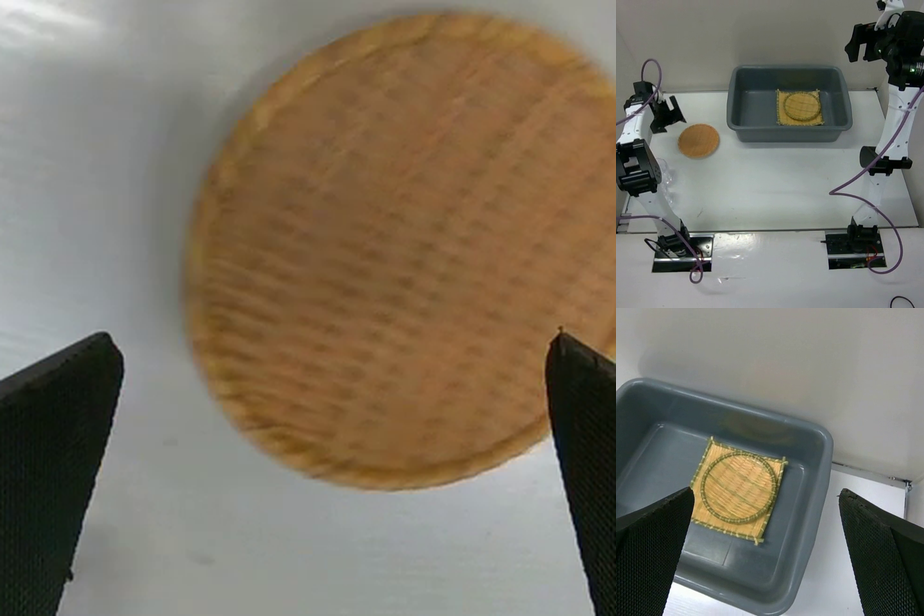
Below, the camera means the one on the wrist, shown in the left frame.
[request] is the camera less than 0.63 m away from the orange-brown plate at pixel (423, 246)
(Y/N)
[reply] Y
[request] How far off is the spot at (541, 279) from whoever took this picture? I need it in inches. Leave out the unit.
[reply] 11.2
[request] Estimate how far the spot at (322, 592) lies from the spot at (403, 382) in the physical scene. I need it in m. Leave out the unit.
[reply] 0.110
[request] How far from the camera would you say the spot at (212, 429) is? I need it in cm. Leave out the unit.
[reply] 29.1
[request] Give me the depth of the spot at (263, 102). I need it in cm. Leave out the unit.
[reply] 24.0
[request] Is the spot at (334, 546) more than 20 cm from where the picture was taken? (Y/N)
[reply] Y
